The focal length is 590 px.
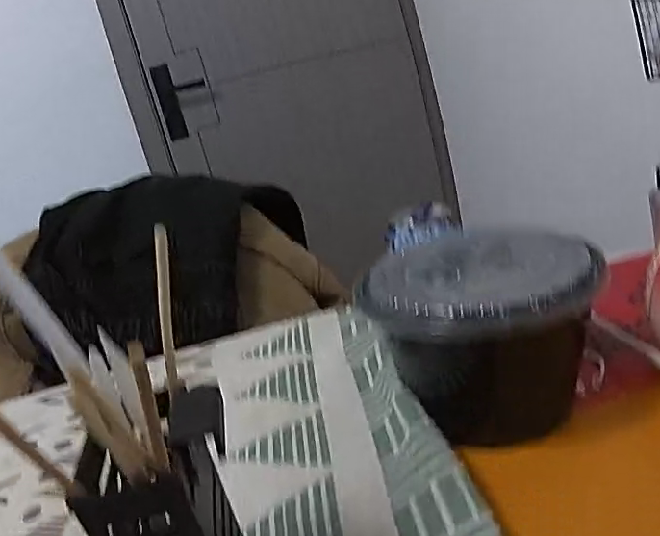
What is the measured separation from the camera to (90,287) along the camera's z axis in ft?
2.165

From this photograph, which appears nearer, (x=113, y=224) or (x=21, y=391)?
(x=21, y=391)

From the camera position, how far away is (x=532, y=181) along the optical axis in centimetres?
130.5

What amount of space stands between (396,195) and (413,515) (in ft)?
5.324

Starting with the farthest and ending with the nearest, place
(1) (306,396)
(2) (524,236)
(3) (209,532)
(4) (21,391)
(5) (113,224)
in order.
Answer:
(5) (113,224)
(4) (21,391)
(1) (306,396)
(2) (524,236)
(3) (209,532)

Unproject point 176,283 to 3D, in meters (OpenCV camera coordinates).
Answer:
(-0.172, 0.015, 0.653)

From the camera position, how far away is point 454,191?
1.902 meters

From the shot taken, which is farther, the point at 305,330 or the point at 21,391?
the point at 21,391

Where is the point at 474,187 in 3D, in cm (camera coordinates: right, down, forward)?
(42.5, -24.7, 170.5)

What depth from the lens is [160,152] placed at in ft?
5.606

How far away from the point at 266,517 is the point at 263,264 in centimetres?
36.9

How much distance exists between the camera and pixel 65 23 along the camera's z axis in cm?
154.5

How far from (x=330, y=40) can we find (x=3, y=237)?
117.8 centimetres

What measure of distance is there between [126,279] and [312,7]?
50.85 inches

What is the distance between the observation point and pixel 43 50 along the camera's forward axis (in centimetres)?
155.4

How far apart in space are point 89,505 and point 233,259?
18.44 inches

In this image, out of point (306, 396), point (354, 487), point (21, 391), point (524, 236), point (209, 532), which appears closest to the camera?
point (209, 532)

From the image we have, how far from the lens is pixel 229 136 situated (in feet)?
5.681

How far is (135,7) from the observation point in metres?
1.567

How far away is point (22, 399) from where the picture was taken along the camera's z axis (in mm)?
585

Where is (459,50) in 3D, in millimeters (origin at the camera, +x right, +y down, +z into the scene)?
(347, -592, 1489)

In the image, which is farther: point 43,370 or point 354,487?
point 43,370

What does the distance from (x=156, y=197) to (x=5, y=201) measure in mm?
1246
